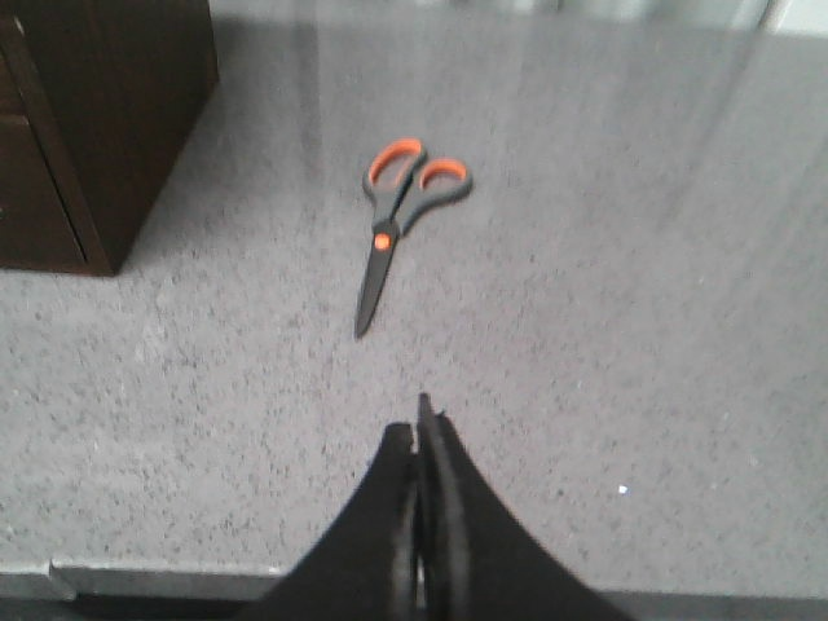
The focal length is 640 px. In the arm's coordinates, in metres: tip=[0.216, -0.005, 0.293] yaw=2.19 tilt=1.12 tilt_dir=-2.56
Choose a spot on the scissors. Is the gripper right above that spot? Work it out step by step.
Scissors: at (397, 177)
Where the gripper would land: below the picture
Gap right in the picture ~ -0.003 m
Gap up in the picture ~ 0.328 m
Picture right, in the arm's axes = (cos(yaw), sin(yaw)) = (cos(2.19), sin(2.19)) = (-0.580, 0.814)
Picture up, in the arm's axes = (-sin(yaw), cos(yaw)) = (-0.814, -0.580)
Move = gap right * picture right + gap up * picture up = -0.003 * (-0.580, 0.814) + 0.328 * (-0.814, -0.580) = (-0.265, -0.193) m
Target = tip + move = (0.216, -0.005) + (-0.265, -0.193) = (-0.049, -0.198) m
Length of the move = sqrt((-0.265)**2 + (-0.193)**2) = 0.328 m
Lined up (within 0.02 m)? 0.328 >= 0.02, so no
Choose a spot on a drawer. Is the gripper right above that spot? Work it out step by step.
Drawer: at (35, 232)
Where the gripper would land: below the picture
Gap right in the picture ~ -0.205 m
Gap up in the picture ~ 0.217 m
Picture right, in the arm's axes = (cos(yaw), sin(yaw)) = (cos(2.19), sin(2.19)) = (-0.580, 0.814)
Picture up, in the arm's axes = (-sin(yaw), cos(yaw)) = (-0.814, -0.580)
Move = gap right * picture right + gap up * picture up = -0.205 * (-0.580, 0.814) + 0.217 * (-0.814, -0.580) = (-0.058, -0.293) m
Target = tip + move = (0.216, -0.005) + (-0.058, -0.293) = (0.158, -0.298) m
Length of the move = sqrt((-0.058)**2 + (-0.293)**2) = 0.299 m
Lined up (within 0.02 m)? 0.299 >= 0.02, so no
